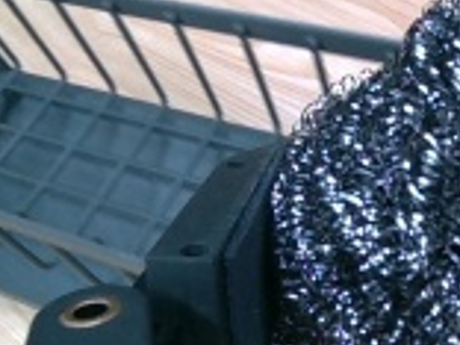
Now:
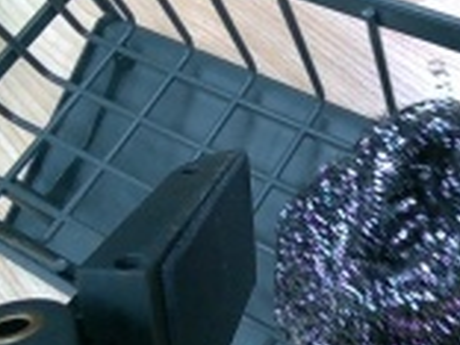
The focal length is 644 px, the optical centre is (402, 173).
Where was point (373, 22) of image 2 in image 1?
[175, 23]
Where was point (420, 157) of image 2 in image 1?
moved
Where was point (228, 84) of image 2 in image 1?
[96, 105]
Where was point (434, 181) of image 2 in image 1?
moved
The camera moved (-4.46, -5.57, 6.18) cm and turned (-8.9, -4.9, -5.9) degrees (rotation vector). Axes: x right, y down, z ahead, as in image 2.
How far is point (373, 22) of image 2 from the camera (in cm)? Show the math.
Match in image 1: (175, 23)
Lens distortion: small
Without the rotation = (175, 23) rotated by (8.9, 4.9, 5.9) degrees = (247, -103)
Shift in x = 247 − 373 = -126 px
Pixels from centre = 247 − 402 = -155 px
Depth = (focal length × move right − pixels from centre × move ahead) / shift = (644 × (-4.46) − (-155) × 6.18) / (-126) = (-2872.24 − (-957.9)) / (-126) = -1914.34 / (-126) = 15.2 cm
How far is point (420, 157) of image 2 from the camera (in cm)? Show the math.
Match in image 1: it moved, so can't triangulate
Estimated depth ≈ 13.1 cm
